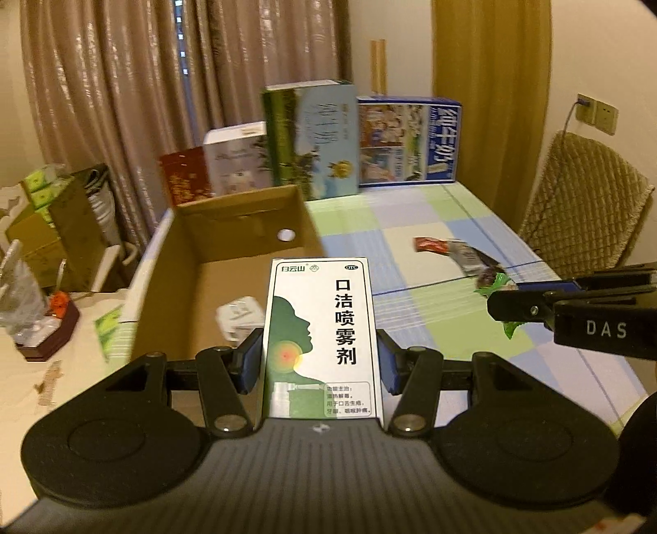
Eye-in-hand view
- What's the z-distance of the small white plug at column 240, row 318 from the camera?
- About 40.3 centimetres
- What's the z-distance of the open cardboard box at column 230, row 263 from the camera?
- About 55.1 centimetres
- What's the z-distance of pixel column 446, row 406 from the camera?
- About 31.0 centimetres
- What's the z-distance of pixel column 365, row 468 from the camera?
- About 4.7 centimetres
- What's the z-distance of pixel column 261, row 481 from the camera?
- About 4.3 centimetres
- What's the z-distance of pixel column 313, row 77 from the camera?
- About 137.8 centimetres
